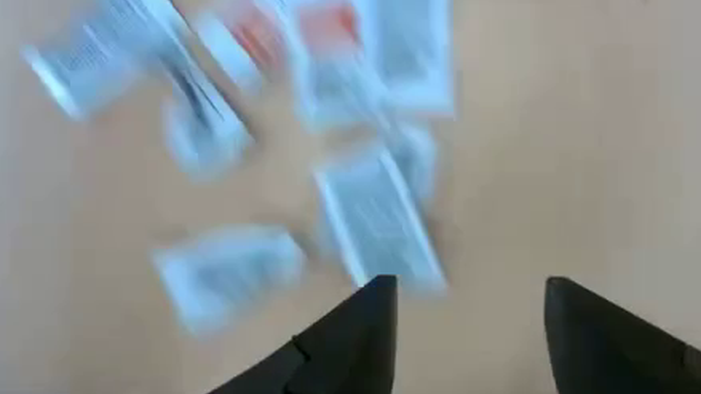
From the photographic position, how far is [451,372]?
0.206 meters

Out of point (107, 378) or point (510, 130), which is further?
point (107, 378)

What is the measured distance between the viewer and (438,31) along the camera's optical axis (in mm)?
191

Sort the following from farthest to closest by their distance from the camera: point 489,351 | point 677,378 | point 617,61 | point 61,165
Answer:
point 61,165 → point 489,351 → point 617,61 → point 677,378

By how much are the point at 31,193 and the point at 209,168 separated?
0.083 metres

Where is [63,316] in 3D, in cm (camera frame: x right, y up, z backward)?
(-12.6, -5.3, -24.1)

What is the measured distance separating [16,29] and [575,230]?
0.240m

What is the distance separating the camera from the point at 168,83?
21.7 centimetres

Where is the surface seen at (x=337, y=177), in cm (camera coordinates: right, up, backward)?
(-0.4, 0.7, -20.4)

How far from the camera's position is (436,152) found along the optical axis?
0.645 feet

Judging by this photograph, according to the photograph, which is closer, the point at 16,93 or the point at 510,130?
the point at 510,130

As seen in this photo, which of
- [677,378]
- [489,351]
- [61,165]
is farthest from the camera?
[61,165]

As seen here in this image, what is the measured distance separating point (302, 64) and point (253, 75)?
20mm

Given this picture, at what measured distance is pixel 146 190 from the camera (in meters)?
0.225

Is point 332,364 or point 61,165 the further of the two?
point 61,165

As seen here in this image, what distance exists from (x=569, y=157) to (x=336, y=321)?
5.46 inches

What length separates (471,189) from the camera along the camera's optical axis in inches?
7.71

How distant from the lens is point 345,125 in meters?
0.203

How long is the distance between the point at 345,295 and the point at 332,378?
0.022 m

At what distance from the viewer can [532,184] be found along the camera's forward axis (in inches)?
7.51

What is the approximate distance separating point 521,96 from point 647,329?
13.0 centimetres

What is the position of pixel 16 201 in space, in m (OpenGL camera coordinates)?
(-0.143, -0.002, -0.239)

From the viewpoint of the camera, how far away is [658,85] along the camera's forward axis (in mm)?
177
